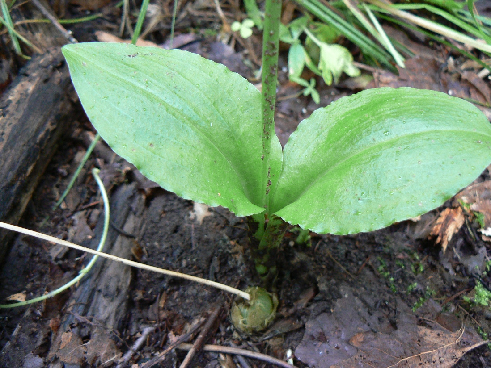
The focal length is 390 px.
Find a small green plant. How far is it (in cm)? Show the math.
Position in the image: (315, 54)
Opposite edges: (289, 23), (337, 81)
Size in the image = √((337 - 289)² + (81 - 23)²) = 75 px
Actual size ≈ 4.5 cm
Distance = focal length · actual size / size in the image = 390 · 4.5 / 75 = 23.4 cm
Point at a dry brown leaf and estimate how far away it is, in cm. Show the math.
Position in the image: (116, 39)
Opposite edges: (95, 35), (158, 45)
Size in the image = √((158 - 95)² + (45 - 35)²) = 64 px
Actual size ≈ 4.0 cm
Distance = focal length · actual size / size in the image = 390 · 4.0 / 64 = 24.4 cm
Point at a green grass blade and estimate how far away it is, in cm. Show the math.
Position in the image: (78, 170)
Opposite edges: (54, 209), (99, 135)
Size in the image = √((99 - 54)² + (209 - 135)²) = 87 px
Actual size ≈ 4.4 cm
Distance = focal length · actual size / size in the image = 390 · 4.4 / 87 = 19.7 cm
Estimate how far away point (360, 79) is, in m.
0.236
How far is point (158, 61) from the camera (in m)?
0.141
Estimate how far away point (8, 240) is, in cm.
16.9
